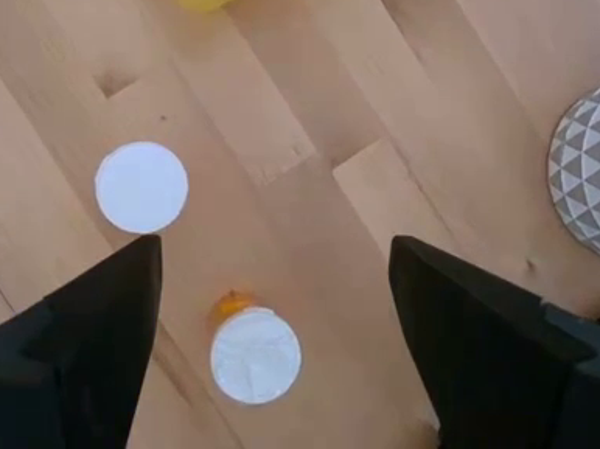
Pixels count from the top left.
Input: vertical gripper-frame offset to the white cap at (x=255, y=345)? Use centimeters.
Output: 11.1 cm down
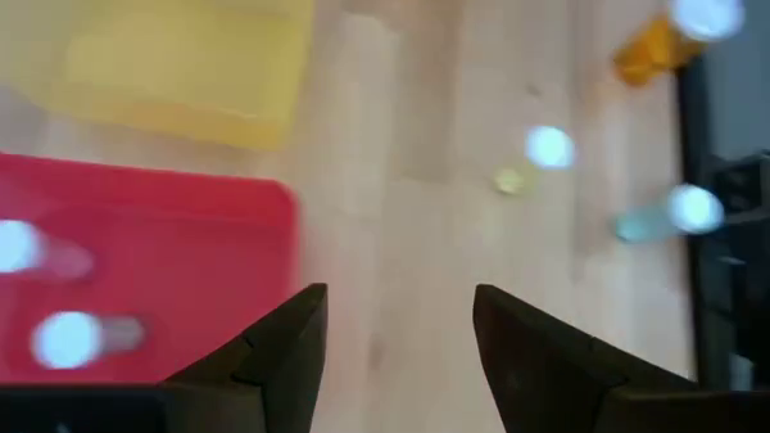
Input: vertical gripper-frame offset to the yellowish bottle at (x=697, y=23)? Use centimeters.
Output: 9.5 cm up
